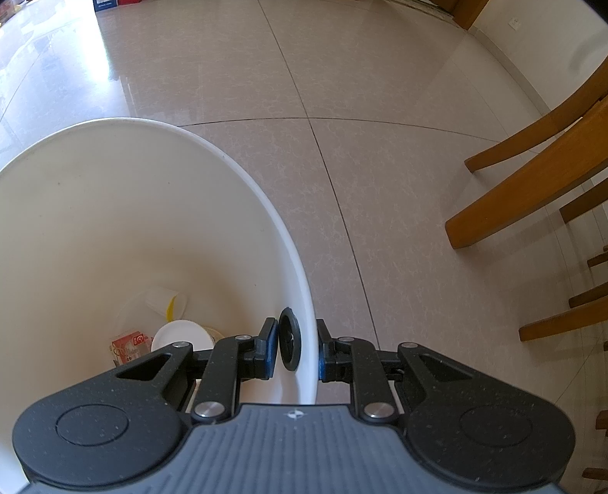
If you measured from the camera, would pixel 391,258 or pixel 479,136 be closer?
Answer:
pixel 391,258
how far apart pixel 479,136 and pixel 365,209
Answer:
53.7cm
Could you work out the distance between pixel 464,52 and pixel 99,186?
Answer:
154.9cm
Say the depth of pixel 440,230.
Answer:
49.8cm
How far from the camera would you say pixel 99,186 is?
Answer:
14.0cm
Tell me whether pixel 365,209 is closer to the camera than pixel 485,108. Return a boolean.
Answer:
true
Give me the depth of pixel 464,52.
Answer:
99.0cm
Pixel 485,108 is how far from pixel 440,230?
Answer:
67.1cm
